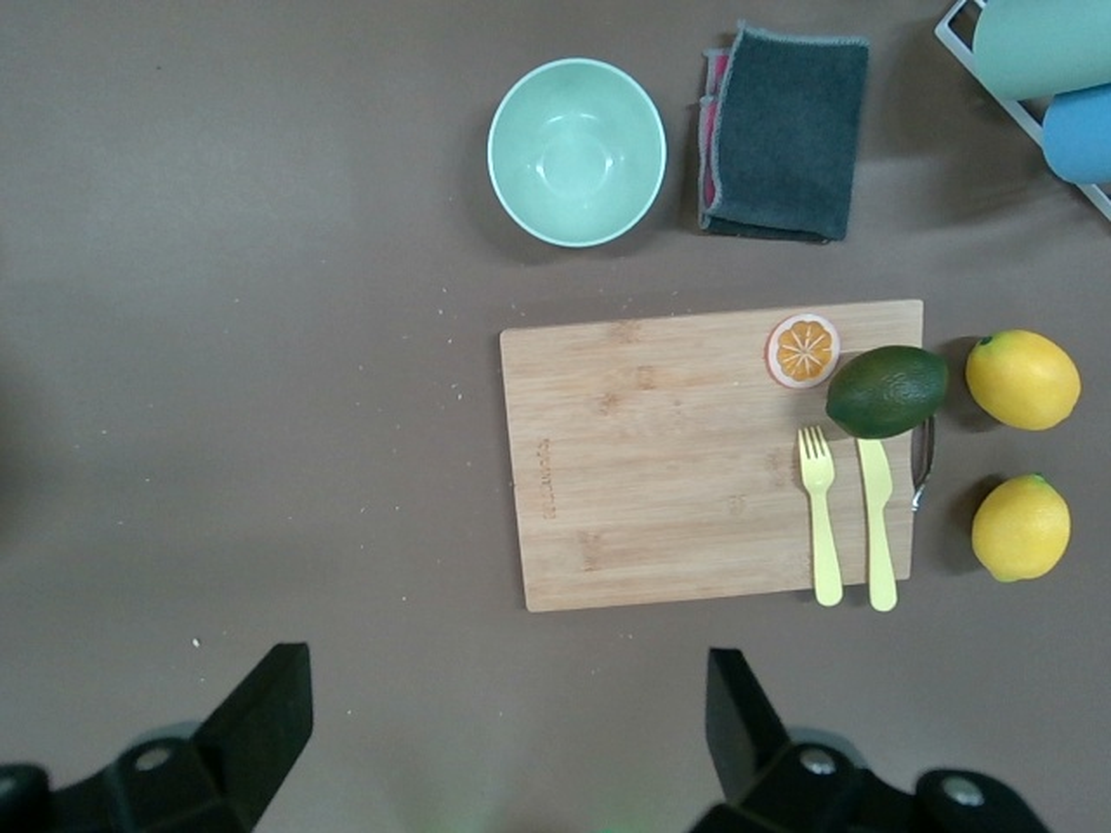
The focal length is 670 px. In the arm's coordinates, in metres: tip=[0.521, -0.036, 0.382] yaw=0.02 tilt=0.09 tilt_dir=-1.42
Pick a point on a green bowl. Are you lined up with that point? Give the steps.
Green bowl: at (577, 148)
Going straight down, the gripper lands at: (535, 400)
Offset right in the image ≈ 0.034 m
Offset up in the image ≈ 0.186 m
Image right, in the arm's axes = (cos(yaw), sin(yaw)) = (cos(0.02), sin(0.02)) = (1.000, 0.020)
Image up, in the arm's axes = (-sin(yaw), cos(yaw)) = (-0.020, 1.000)
Move = offset right * image right + offset up * image up = 0.034 * (1.000, 0.020) + 0.186 * (-0.020, 1.000) = (0.030, 0.187) m
Goal = tip + move = (0.521, -0.036) + (0.030, 0.187) = (0.551, 0.151) m
Distance to move = sqrt(0.030^2 + 0.187^2) = 0.189 m
Lined up (within 0.02 m)? 0.189 >= 0.02, so no
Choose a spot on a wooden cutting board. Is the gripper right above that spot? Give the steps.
Wooden cutting board: at (657, 485)
Going straight down, the gripper lands at: (535, 400)
Offset right in the image ≈ 0.098 m
Offset up in the image ≈ -0.072 m
Image right, in the arm's axes = (cos(yaw), sin(yaw)) = (cos(0.02), sin(0.02)) = (1.000, 0.020)
Image up, in the arm's axes = (-sin(yaw), cos(yaw)) = (-0.020, 1.000)
Move = offset right * image right + offset up * image up = 0.098 * (1.000, 0.020) + (-0.072) * (-0.020, 1.000) = (0.099, -0.070) m
Goal = tip + move = (0.521, -0.036) + (0.099, -0.070) = (0.620, -0.106) m
Distance to move = sqrt(0.099^2 + (-0.070)^2) = 0.121 m
Lined up (within 0.02 m)? 0.121 >= 0.02, so no
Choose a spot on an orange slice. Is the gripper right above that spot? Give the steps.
Orange slice: at (804, 346)
Going straight down, the gripper lands at: (535, 400)
Offset right in the image ≈ 0.210 m
Offset up in the image ≈ 0.040 m
Image right, in the arm's axes = (cos(yaw), sin(yaw)) = (cos(0.02), sin(0.02)) = (1.000, 0.020)
Image up, in the arm's axes = (-sin(yaw), cos(yaw)) = (-0.020, 1.000)
Move = offset right * image right + offset up * image up = 0.210 * (1.000, 0.020) + 0.040 * (-0.020, 1.000) = (0.209, 0.044) m
Goal = tip + move = (0.521, -0.036) + (0.209, 0.044) = (0.730, 0.008) m
Distance to move = sqrt(0.209^2 + 0.044^2) = 0.214 m
Lined up (within 0.02 m)? 0.214 >= 0.02, so no
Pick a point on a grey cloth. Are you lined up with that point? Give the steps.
Grey cloth: at (782, 163)
Going straight down, the gripper lands at: (535, 400)
Offset right in the image ≈ 0.183 m
Offset up in the image ≈ 0.173 m
Image right, in the arm's axes = (cos(yaw), sin(yaw)) = (cos(0.02), sin(0.02)) = (1.000, 0.020)
Image up, in the arm's axes = (-sin(yaw), cos(yaw)) = (-0.020, 1.000)
Move = offset right * image right + offset up * image up = 0.183 * (1.000, 0.020) + 0.173 * (-0.020, 1.000) = (0.180, 0.177) m
Goal = tip + move = (0.521, -0.036) + (0.180, 0.177) = (0.701, 0.141) m
Distance to move = sqrt(0.180^2 + 0.177^2) = 0.252 m
Lined up (within 0.02 m)? 0.252 >= 0.02, so no
